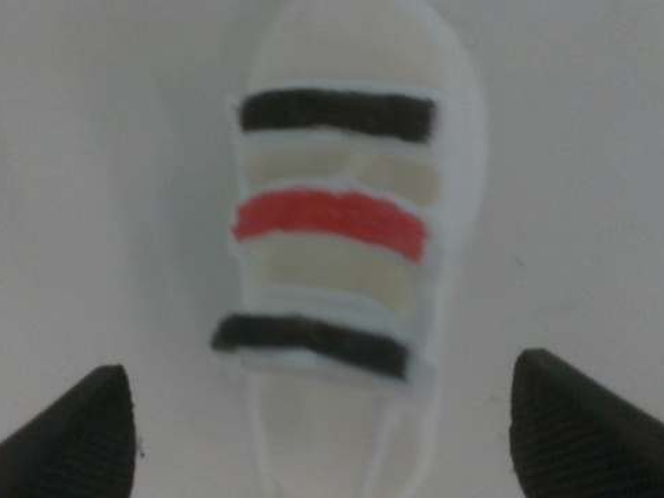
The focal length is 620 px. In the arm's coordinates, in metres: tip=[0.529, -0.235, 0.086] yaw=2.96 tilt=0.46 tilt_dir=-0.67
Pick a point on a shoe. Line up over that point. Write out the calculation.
Shoe: pixel (334, 249)
Where the gripper would land: (340, 393)
Gap right in the picture ≈ -0.002 m
Gap up in the picture ≈ 0.028 m
Picture right, in the arm's axes = (cos(yaw), sin(yaw)) = (cos(2.96), sin(2.96)) = (-0.984, 0.181)
Picture up, in the arm's axes = (-sin(yaw), cos(yaw)) = (-0.181, -0.984)
Move = gap right * picture right + gap up * picture up = -0.002 * (-0.984, 0.181) + 0.028 * (-0.181, -0.984) = (-0.003, -0.028) m
Goal = tip + move = (0.529, -0.235) + (-0.003, -0.028) = (0.526, -0.263) m
Distance to move = sqrt((-0.003)^2 + (-0.028)^2) = 0.028 m
Lined up already (within 0.02 m)? 0.028 >= 0.02, so no
